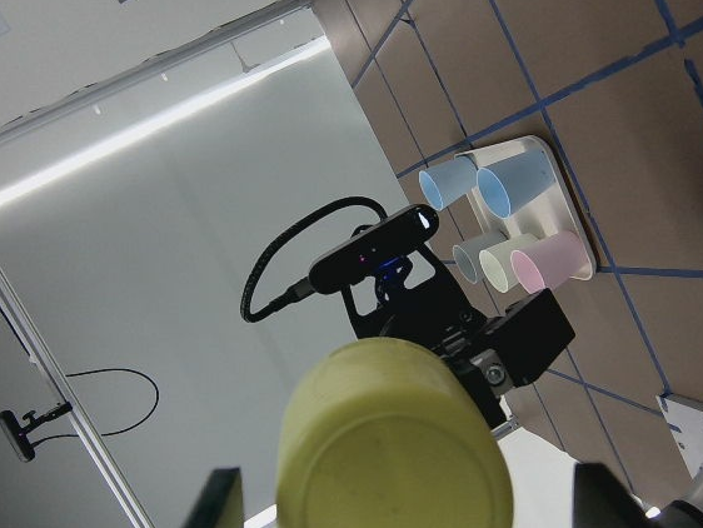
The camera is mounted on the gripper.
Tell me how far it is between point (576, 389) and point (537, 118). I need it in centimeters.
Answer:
Roughly 54.7 centimeters.
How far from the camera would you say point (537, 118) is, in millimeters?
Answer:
Estimated at 761 millimeters.
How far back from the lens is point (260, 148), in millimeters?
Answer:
Point (260, 148) sits about 2280 millimeters away.
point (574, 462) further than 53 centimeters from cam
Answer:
yes
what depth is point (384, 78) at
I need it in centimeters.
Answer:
Depth: 119.3 centimeters.
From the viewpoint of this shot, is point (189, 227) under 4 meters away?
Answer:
yes
